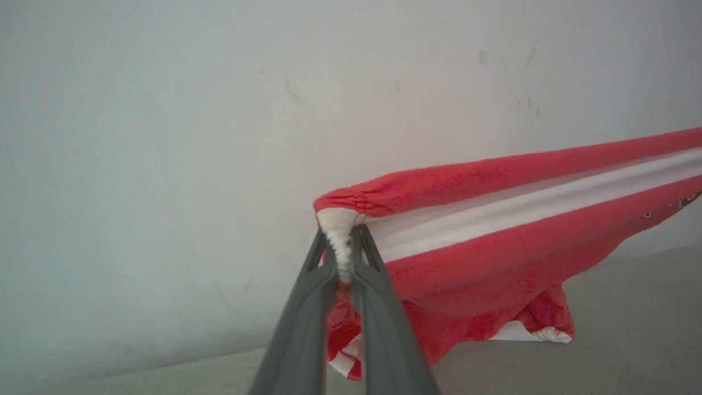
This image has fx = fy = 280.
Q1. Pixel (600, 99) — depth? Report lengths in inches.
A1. Approximately 13.7 in.

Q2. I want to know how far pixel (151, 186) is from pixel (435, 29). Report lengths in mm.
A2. About 321 mm apart.

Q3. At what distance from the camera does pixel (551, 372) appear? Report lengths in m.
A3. 0.233 m from the camera.

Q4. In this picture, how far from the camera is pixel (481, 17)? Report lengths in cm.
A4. Pixel (481, 17) sits about 27.1 cm away.

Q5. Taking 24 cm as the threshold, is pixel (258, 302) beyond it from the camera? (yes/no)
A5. yes

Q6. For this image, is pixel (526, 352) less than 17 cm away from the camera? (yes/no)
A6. no

